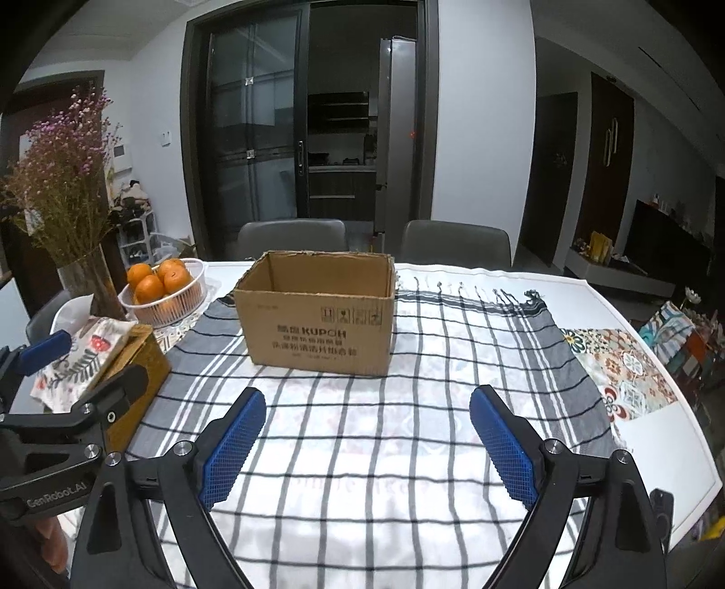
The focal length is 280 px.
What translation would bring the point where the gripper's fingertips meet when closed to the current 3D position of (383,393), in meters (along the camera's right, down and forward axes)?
(0.025, 0.088, 0.285)

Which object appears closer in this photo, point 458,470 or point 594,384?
point 458,470

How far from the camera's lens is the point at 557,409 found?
0.36 meters

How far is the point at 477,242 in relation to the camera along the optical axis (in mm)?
829

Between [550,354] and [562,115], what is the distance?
3195 millimetres

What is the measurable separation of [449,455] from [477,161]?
4.970 ft

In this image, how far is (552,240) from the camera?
2.61 metres

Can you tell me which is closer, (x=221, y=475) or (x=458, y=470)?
(x=221, y=475)

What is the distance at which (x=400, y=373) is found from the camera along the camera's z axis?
1.476 ft

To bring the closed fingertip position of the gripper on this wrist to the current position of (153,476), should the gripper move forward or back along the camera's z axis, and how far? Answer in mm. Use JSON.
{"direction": "back", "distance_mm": 77}

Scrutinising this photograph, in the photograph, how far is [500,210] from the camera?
1454mm

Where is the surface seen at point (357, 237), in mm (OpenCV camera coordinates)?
(-107, -864, 3147)

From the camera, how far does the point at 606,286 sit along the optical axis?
78.67 inches

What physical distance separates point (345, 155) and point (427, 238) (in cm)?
310.7

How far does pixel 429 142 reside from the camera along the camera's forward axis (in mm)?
1277

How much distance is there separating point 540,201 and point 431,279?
3.08 meters

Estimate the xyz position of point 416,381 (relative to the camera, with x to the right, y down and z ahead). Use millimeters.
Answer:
(80, 111, 436)

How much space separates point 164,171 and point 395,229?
1.67 meters

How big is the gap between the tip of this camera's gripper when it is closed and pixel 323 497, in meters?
0.24

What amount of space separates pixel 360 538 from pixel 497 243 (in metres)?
0.87

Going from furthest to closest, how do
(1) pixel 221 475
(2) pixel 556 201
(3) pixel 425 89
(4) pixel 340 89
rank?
(4) pixel 340 89 > (2) pixel 556 201 > (3) pixel 425 89 > (1) pixel 221 475

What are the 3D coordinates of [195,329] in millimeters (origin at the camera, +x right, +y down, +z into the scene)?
(-370, 38, 522)

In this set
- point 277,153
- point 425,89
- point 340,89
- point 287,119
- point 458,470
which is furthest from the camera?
point 340,89

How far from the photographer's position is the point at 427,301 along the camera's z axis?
64.0 cm

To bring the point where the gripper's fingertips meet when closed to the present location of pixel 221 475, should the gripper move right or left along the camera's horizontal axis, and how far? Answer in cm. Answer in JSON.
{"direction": "left", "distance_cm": 4.7}

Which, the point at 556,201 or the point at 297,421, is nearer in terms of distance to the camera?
the point at 297,421

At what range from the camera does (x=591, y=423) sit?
326mm
